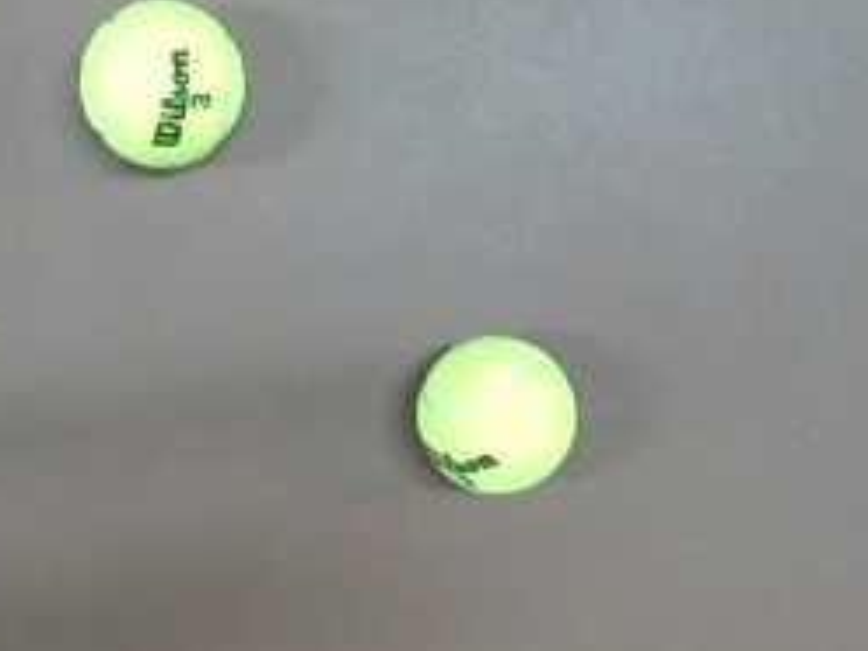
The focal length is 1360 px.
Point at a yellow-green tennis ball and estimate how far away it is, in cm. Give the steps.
Pixel: (159, 68)
Opposite edges: (162, 1), (162, 169)
Size in the image = 169 - 1 = 168 px
Real size ≈ 6.8 cm
Depth = focal length · real size / size in the image = 1360 · 6.8 / 168 = 55.0 cm
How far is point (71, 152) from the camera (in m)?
0.61
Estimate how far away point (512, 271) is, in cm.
61.1
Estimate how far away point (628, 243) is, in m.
0.61
